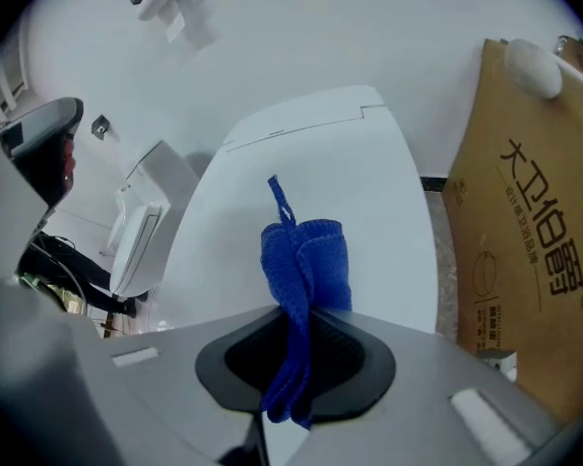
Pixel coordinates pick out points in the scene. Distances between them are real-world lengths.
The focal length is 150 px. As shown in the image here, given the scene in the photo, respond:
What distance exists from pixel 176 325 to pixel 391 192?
0.328m

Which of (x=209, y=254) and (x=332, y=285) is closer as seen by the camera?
(x=332, y=285)

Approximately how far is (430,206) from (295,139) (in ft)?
2.309

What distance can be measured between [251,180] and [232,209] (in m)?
0.058

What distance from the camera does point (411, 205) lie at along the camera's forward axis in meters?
0.127

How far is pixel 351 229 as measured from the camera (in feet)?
0.471

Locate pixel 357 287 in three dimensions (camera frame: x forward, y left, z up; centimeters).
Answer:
(12.1, -5.5, -4.7)

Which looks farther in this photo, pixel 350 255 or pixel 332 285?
pixel 350 255

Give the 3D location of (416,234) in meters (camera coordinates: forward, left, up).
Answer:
(0.116, -0.114, -0.002)

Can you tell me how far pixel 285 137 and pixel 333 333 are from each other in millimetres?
301

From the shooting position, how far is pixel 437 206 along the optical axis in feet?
1.752

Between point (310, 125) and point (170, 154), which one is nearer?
point (310, 125)

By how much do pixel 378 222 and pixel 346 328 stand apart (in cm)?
10.5

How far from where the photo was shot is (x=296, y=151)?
0.229 meters

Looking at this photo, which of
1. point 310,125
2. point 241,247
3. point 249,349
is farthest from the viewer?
point 310,125

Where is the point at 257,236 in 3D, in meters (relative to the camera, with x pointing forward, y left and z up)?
(0.185, 0.041, -0.004)

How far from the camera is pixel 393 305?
104mm

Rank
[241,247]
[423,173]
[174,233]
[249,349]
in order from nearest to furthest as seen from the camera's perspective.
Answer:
[249,349] < [241,247] < [423,173] < [174,233]

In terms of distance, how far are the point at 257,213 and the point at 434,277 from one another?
0.669ft

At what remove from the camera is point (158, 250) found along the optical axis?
597 mm

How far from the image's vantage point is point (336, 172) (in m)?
0.181

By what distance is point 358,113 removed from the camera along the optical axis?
0.220 m

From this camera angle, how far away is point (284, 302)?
9.7 centimetres
